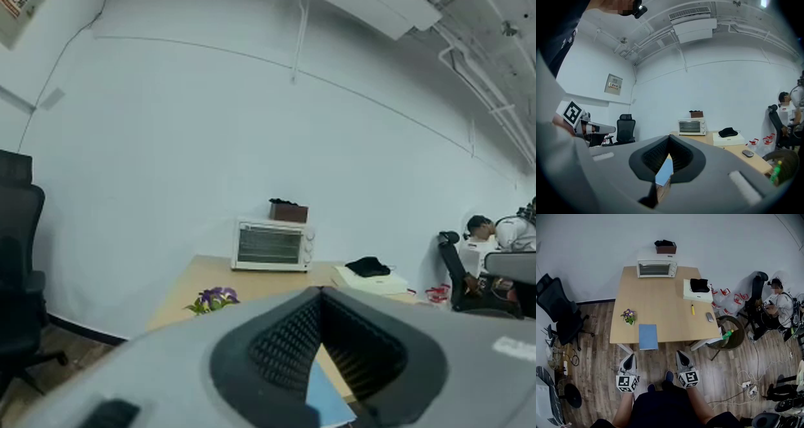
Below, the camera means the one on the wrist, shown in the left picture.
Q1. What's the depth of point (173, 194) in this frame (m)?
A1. 1.144 metres.

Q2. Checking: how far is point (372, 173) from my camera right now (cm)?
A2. 135.2 centimetres.

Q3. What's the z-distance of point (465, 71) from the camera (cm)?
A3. 103.7 centimetres.

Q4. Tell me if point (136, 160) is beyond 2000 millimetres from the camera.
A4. No.

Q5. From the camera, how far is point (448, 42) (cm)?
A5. 86.1 centimetres.

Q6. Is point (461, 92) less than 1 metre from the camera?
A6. No.

